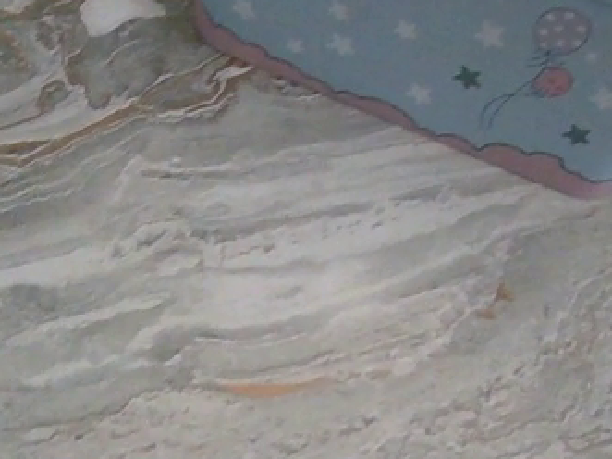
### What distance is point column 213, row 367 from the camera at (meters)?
0.16 meters

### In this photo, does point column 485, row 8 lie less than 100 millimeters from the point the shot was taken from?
no

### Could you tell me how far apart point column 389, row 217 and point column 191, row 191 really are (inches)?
2 inches

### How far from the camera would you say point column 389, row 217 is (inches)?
7 inches

